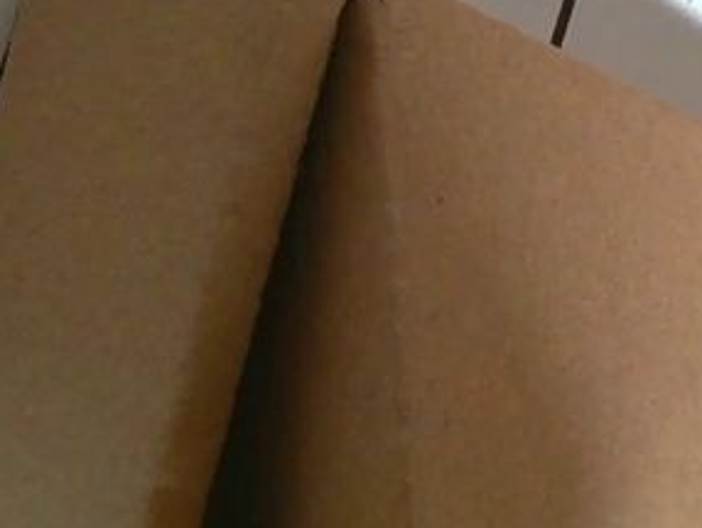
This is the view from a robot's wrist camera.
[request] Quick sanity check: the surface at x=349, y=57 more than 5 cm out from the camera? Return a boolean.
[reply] True
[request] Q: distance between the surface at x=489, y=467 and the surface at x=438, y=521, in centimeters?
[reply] Best guess: 1.0 cm.
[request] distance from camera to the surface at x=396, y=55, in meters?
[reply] I'd say 0.100 m.
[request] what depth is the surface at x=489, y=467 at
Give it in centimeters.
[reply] Estimated at 9.8 cm.
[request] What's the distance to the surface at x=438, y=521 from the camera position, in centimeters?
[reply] It's about 9.1 cm away.
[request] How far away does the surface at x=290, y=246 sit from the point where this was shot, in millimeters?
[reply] The camera is 101 mm from the surface at x=290, y=246.
